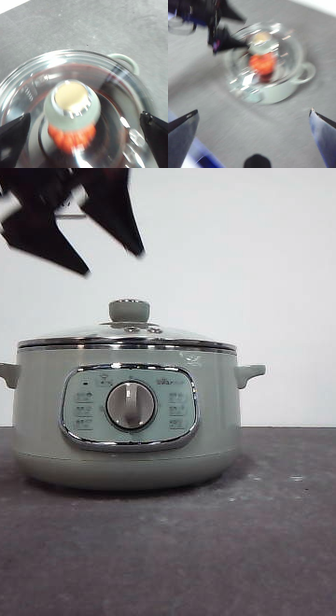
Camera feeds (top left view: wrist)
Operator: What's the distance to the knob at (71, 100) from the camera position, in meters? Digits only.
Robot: 0.186
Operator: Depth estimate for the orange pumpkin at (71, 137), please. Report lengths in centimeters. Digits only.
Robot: 25.4
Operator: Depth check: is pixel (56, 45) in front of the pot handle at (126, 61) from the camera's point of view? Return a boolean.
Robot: false
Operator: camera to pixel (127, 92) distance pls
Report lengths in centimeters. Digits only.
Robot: 27.6
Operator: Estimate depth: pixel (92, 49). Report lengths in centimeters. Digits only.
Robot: 47.9
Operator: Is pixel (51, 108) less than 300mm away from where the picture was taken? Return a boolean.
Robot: true
